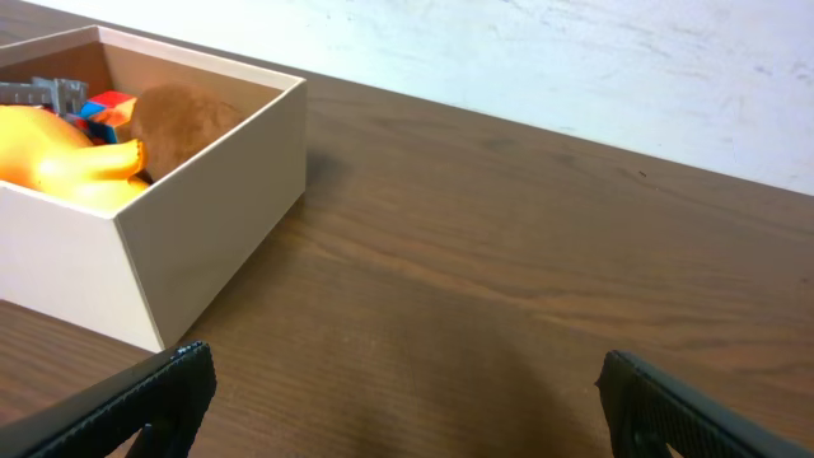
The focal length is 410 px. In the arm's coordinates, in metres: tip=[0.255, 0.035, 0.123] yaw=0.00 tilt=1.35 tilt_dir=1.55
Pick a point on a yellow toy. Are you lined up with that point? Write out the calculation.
Yellow toy: at (52, 160)
Where the gripper would land, going straight down: below the image
Gap right in the image ≈ -0.186 m
Gap up in the image ≈ 0.139 m
Image right, in the arm's axes = (cos(yaw), sin(yaw)) = (cos(0.00), sin(0.00)) = (1.000, 0.000)
Image up, in the arm's axes = (-sin(yaw), cos(yaw)) = (0.000, 1.000)
Move = gap right × image right + gap up × image up = -0.186 × (1.000, 0.000) + 0.139 × (0.000, 1.000) = (-0.186, 0.139) m
New position = tip + move = (0.255, 0.035) + (-0.186, 0.139) = (0.069, 0.174) m
Distance to move = √((-0.186)² + 0.139²) = 0.232 m
Lined up (within 0.02 m)? 0.232 ≥ 0.02, so no
